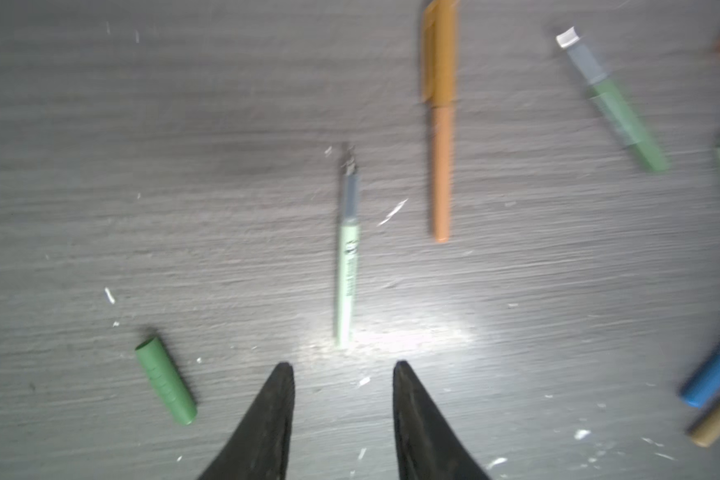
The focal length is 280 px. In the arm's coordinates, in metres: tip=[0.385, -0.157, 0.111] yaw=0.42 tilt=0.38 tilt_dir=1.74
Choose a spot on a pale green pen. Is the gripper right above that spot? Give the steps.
Pale green pen: pixel (347, 260)
Spot straight below the gripper: (323, 289)
Error right in the picture ≈ 0.015 m
Error up in the picture ≈ 0.021 m
Picture right, in the arm's axes = (cos(yaw), sin(yaw)) = (cos(0.42), sin(0.42)) = (0.913, 0.408)
Picture up, in the arm's axes = (-sin(yaw), cos(yaw)) = (-0.408, 0.913)
Move = error right × picture right + error up × picture up = 0.015 × (0.913, 0.408) + 0.021 × (-0.408, 0.913) = (0.005, 0.025) m
Target = tip + move = (0.385, -0.157) + (0.005, 0.025) = (0.390, -0.132) m
Distance to move = √(0.005² + 0.025²) = 0.025 m
Lined up (within 0.02 m)? 0.025 ≥ 0.02, so no
